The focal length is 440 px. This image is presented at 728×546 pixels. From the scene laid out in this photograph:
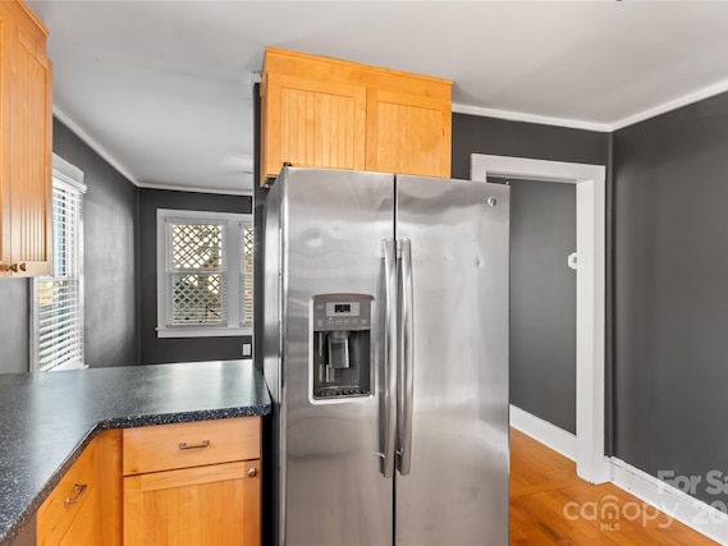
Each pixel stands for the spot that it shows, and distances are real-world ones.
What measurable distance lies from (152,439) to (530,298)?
310 centimetres

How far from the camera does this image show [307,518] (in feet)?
5.14

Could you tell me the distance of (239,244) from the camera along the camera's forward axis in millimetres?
5453

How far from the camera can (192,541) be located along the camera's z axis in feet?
5.26

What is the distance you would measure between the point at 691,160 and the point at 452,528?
2236 millimetres

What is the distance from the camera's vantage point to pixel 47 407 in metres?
1.64

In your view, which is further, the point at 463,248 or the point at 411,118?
the point at 411,118

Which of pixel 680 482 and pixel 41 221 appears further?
pixel 680 482

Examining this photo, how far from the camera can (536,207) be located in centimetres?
366

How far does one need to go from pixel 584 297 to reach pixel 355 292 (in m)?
1.95

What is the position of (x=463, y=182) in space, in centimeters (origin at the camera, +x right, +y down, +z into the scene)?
(39, -36, 172)

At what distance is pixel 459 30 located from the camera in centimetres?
170

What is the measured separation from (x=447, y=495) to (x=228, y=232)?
4411 millimetres

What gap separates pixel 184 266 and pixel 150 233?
0.52m

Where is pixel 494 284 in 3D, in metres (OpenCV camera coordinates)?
(0.52, 0.05, 1.75)

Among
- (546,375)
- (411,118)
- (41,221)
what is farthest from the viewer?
(546,375)

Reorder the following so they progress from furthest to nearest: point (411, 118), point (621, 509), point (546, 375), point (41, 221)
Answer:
point (546, 375), point (621, 509), point (411, 118), point (41, 221)

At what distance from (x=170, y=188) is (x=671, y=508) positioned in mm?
5327

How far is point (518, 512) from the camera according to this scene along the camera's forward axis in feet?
8.30

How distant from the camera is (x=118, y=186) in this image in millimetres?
4291

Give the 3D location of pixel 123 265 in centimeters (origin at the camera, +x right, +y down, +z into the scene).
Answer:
(-240, -8, 454)

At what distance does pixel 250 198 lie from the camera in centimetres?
550
